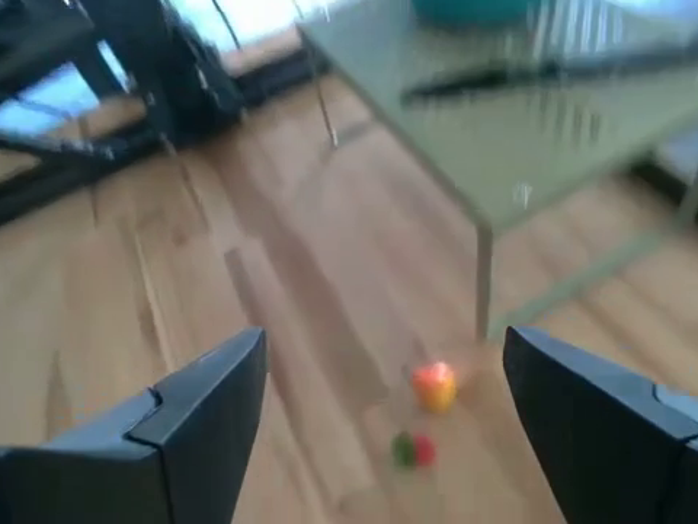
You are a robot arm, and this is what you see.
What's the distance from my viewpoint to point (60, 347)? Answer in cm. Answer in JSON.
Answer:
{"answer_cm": 48.0}
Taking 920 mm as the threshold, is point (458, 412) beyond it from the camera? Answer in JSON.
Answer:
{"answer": false}
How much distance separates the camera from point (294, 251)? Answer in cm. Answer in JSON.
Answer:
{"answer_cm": 49.5}
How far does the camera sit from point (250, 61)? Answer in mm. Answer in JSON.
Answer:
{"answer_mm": 718}
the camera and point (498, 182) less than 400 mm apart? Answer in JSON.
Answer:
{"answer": true}
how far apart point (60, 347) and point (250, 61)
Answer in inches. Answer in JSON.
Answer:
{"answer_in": 19.0}
